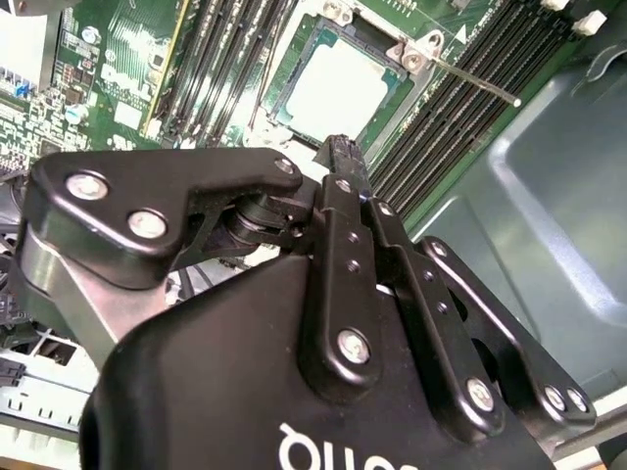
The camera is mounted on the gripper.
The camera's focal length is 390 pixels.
the cpu width (real):
4.2 centimetres.
the cpu camera depth:
19.6 centimetres.
